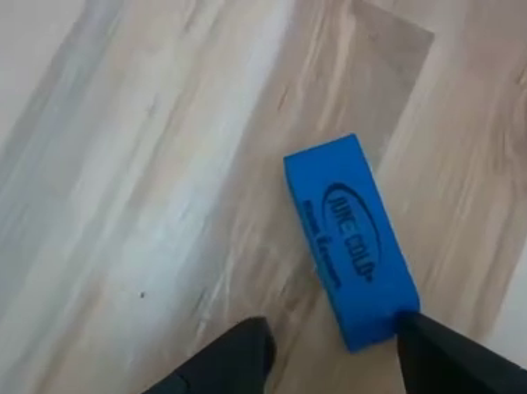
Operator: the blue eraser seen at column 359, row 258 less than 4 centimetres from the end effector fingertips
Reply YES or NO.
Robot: YES
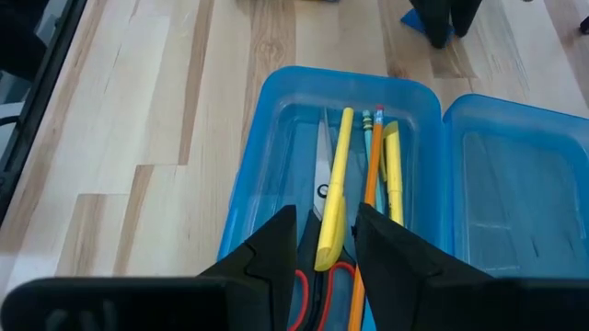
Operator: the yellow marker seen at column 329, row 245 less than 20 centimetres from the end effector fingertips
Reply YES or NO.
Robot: YES
